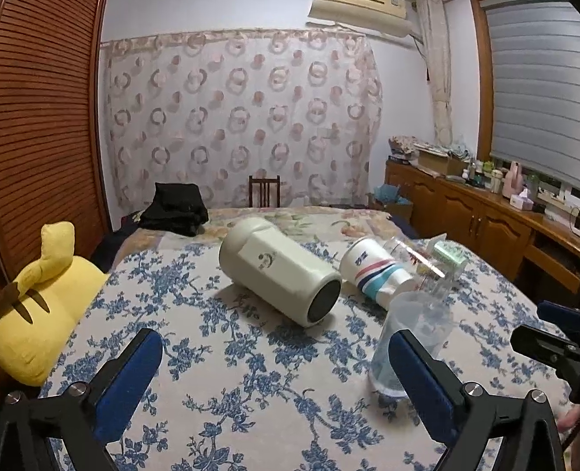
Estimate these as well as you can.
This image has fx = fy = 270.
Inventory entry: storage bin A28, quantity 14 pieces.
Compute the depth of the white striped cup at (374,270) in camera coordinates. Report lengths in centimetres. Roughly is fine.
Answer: 33
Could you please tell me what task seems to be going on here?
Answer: Possibly picking up tabletop items
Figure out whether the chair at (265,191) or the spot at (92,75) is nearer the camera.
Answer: spot at (92,75)
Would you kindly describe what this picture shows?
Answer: A room with a patterned curtain and wooden cabinets is seen past dark gripper fingers, with several cup-like objects on a surface covered in a flowered cloth.
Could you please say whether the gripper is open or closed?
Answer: The gripper appears to be open.
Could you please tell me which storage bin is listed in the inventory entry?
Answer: Bin A28
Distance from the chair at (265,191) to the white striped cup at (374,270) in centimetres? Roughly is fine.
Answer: 194
